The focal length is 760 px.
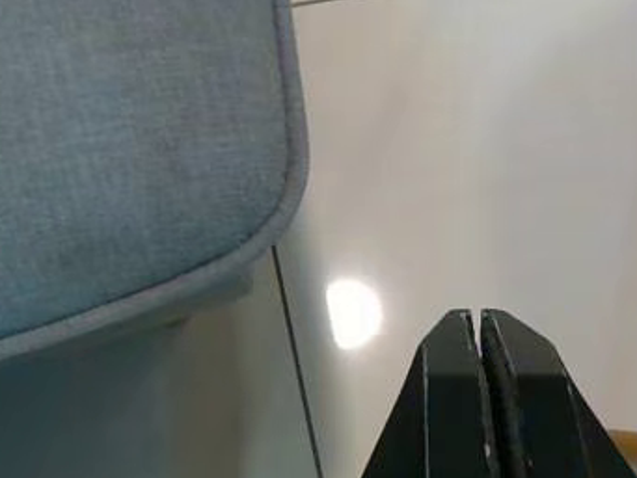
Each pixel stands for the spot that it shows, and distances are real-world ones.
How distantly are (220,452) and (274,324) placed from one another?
95 mm

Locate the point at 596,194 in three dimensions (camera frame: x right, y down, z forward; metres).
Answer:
(0.222, -0.035, 0.582)

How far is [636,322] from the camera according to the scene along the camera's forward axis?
1.813ft

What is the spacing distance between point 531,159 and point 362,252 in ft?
0.512

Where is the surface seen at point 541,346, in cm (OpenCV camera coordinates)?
(2.8, 1.4, 9.4)

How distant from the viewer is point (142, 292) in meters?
0.200

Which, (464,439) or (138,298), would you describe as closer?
(464,439)

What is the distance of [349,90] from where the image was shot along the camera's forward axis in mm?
602

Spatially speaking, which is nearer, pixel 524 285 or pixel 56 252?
pixel 56 252

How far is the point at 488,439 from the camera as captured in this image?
0.077m

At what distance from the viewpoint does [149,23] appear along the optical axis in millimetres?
192

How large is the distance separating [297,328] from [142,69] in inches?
15.00

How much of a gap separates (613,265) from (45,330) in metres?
0.471

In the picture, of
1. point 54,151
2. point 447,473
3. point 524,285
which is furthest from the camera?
point 524,285

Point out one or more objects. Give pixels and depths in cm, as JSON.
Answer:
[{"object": "glossy floor tiles", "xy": [472, 97], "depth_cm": 60.1}]

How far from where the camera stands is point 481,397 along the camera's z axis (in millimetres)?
83

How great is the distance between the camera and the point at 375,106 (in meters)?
0.598

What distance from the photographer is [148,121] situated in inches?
7.38
